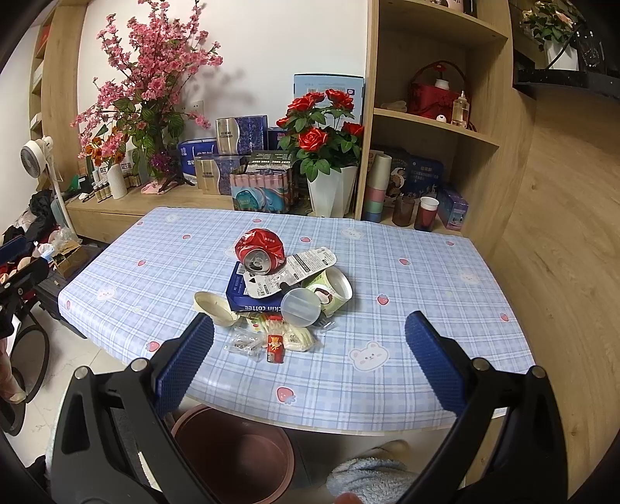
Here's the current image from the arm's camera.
<question>which one is more distant the printed wrapper near [298, 268] or the tabletop near [407, 279]</question>
<answer>The tabletop.</answer>
<question>Identify the one closer to the camera: the cream lid near [213, 306] or point [383, 288].</question>
<answer>The cream lid near [213, 306].</answer>
<question>Depth of the green cup near [331, 289] from the viewer, in millimetres?</question>
<answer>385 mm.</answer>
<question>Need depth of the blue box near [243, 302] from the camera. Measure in millimetres.</question>
<answer>396 mm.</answer>
<question>Could you work out the distance between point [354, 237] and the cream lid near [213, 306], in millimetres?</question>
<answer>420 mm.</answer>
<question>What depth would a depth sensor at the camera report for the crushed red can near [260, 248], in millimetres?</question>
<answer>419 mm.</answer>
<question>Distance, point [383, 288] to the blue box near [243, 302], in millimetres?</question>
<answer>294 mm.</answer>
<question>Please give distance of the tabletop near [407, 279] from the printed wrapper near [298, 268]. Measure in millimetres.</question>
<answer>266 mm.</answer>
